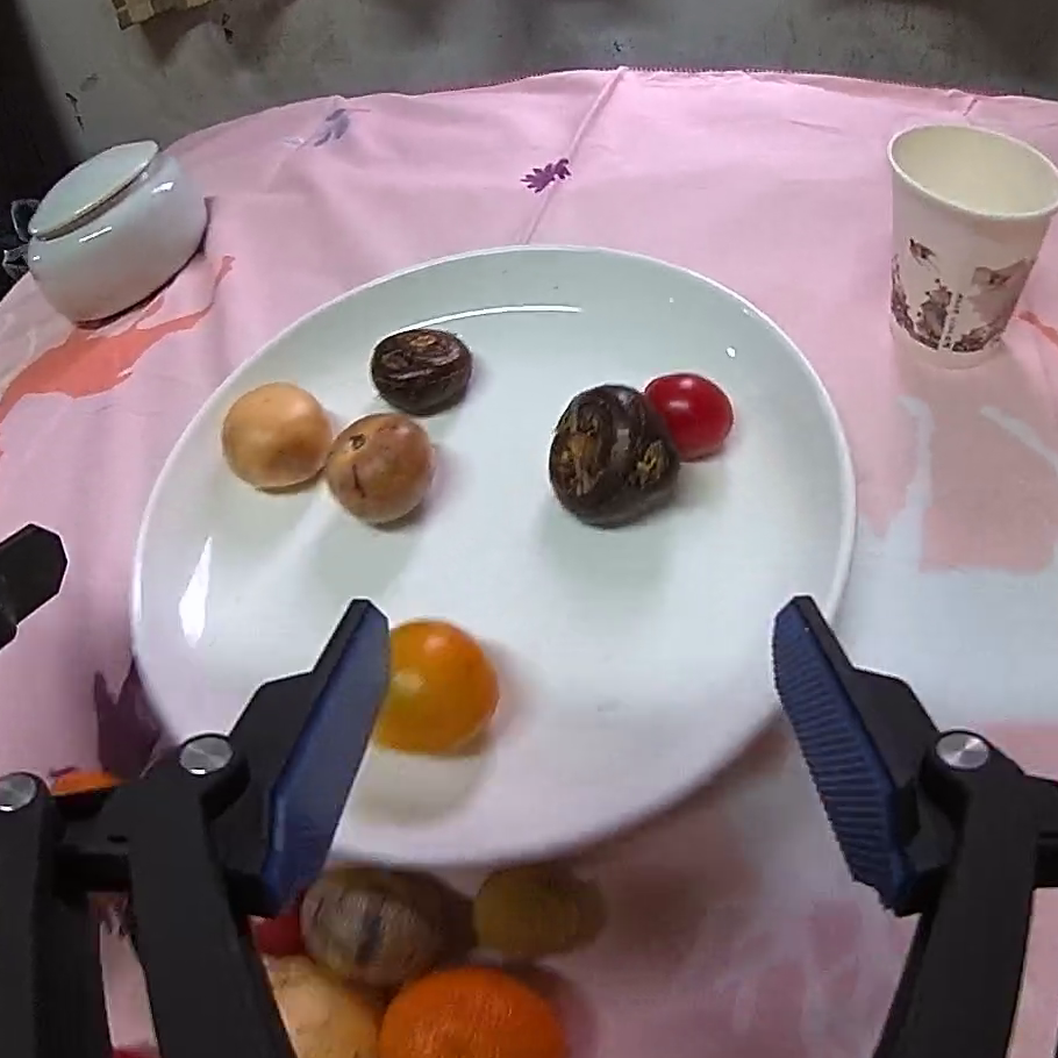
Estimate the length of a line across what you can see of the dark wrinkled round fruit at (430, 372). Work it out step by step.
Actual span ≈ 4.2 cm
Edge pixels: (370, 372), (472, 372)
Apparent span = 472 - 370 = 102 px
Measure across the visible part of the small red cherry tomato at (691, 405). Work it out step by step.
Actual span ≈ 3.2 cm
Edge pixels: (672, 374), (719, 451)
Apparent span = √((719 - 672)² + (451 - 374)²) = 90 px
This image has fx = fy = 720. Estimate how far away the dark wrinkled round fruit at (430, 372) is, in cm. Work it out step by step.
Depth = focal length × actual span / apparent span = 720 × 4.2 / 102 = 29.6 cm
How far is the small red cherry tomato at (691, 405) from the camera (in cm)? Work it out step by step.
Depth = focal length × actual span / apparent span = 720 × 3.2 / 90 = 25.6 cm
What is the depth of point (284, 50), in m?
0.954
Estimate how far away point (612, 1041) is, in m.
0.136
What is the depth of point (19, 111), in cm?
98.4
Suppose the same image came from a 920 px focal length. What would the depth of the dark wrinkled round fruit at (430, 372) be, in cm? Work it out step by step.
Depth = focal length × actual span / apparent span = 920 × 4.2 / 102 = 37.9 cm
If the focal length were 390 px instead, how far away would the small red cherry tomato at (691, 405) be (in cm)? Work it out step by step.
Depth = focal length × actual span / apparent span = 390 × 3.2 / 90 = 13.9 cm
